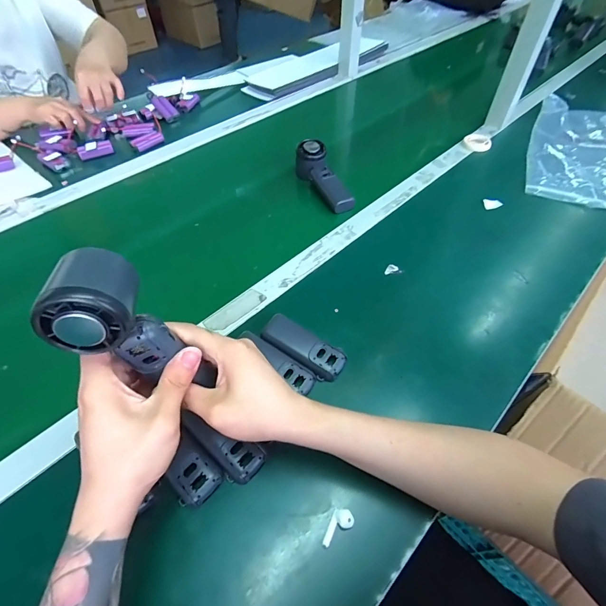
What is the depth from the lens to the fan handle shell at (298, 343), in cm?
42.8
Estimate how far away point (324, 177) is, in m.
0.60
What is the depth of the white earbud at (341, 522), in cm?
31.5
